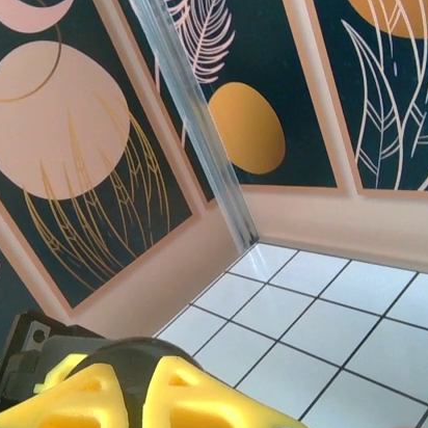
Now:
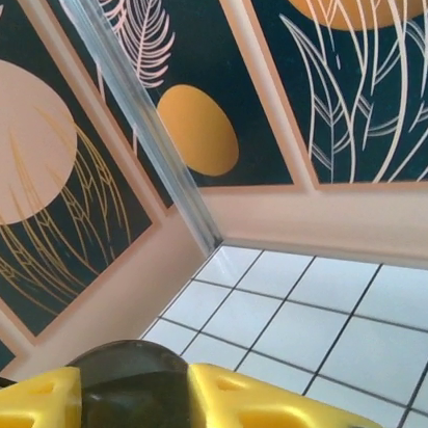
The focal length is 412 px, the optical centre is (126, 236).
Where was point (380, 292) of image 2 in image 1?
[413, 298]
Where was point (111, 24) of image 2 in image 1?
[173, 19]
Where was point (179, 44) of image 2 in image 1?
[237, 42]
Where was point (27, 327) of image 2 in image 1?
[65, 299]
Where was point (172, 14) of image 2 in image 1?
[235, 12]
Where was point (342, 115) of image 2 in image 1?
[393, 122]
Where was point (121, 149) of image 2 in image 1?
[169, 140]
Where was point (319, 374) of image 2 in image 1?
[345, 368]
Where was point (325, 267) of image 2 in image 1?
[360, 271]
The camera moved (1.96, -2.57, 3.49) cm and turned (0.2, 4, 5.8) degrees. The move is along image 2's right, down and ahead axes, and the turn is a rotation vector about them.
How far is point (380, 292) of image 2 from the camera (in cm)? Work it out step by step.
In image 1: (413, 298)
Lens distortion: small
Without the rotation = (413, 298) rotated by (-0.2, -4, -5.8) degrees = (377, 270)
Parallax in y = 270 - 292 = -22 px
Pixels from centre = 270 - 236 = 34 px
Depth = (focal length * move down - pixels from centre * move ahead) / parallax = (412 * (-2.57) - 34 * 3.49) / (-22) = (-1058.84 - 118.66) / (-22) = -1177.5 / (-22) = 53.5 cm
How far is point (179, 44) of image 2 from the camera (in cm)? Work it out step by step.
In image 1: (237, 42)
Lens distortion: small
Without the rotation = (237, 42) rotated by (-0.2, -4, -5.8) degrees = (187, 38)
Parallax in x = 187 - 179 = 8 px, too small to triangulate
Depth by eye: about 61.4 cm
